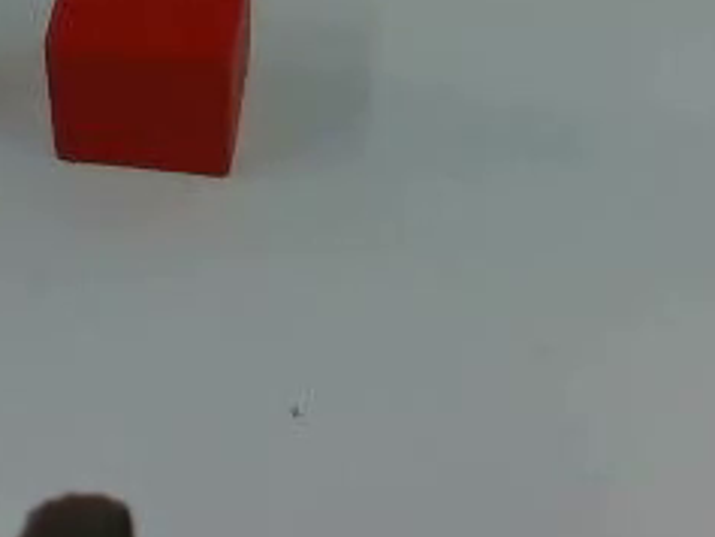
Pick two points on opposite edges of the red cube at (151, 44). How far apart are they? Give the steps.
True span ~ 4.9 cm
Edges: (49, 35), (245, 54)
Span in the image = sqrt((245 - 49)**2 + (54 - 35)**2) = 197 px
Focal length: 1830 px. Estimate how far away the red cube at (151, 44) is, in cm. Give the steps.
Distance = focal length * true span / span in the image = 1830 * 4.9 / 197 = 45.5 cm
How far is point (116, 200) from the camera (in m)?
0.488
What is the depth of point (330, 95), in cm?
51.2
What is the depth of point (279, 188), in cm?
49.1
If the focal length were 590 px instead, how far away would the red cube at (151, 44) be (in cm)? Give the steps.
Distance = focal length * true span / span in the image = 590 * 4.9 / 197 = 14.7 cm
